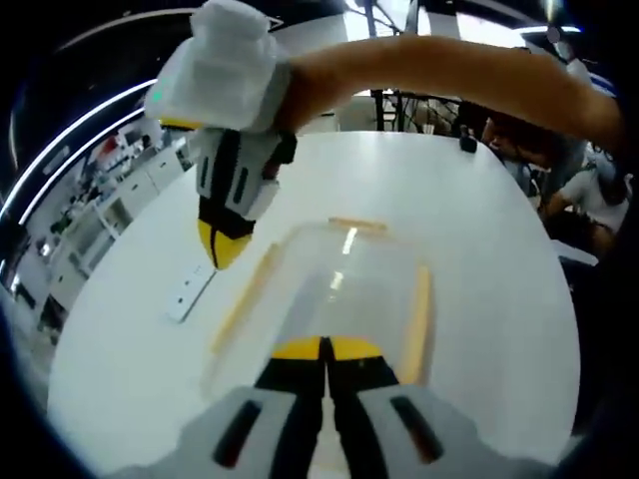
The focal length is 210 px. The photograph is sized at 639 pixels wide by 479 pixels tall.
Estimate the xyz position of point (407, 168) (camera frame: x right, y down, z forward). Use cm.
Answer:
(19.1, -16.0, 43.4)

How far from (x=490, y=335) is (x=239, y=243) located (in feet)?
0.89

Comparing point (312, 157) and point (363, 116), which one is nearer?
point (312, 157)

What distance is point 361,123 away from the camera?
2045mm

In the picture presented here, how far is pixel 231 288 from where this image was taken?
27.0 cm

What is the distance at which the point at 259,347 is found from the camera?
0.667 ft

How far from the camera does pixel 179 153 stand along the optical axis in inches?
72.50

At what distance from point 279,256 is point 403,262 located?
17.3 centimetres

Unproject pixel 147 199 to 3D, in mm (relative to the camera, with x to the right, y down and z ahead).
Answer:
(-1685, -379, 1463)

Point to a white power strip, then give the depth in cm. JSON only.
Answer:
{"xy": [190, 289], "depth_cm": 27.5}

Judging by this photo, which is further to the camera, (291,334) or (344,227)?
(344,227)

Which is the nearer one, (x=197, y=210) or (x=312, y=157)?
(x=197, y=210)

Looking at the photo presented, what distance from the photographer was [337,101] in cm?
12.9

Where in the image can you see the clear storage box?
(339, 289)

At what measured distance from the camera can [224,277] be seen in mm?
287

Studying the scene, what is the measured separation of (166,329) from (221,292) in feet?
0.38

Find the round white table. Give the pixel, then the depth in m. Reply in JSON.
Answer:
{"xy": [479, 220], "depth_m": 0.284}

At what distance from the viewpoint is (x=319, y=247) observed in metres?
0.30

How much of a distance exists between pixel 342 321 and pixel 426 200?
0.26 metres

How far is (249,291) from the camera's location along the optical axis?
0.26 m
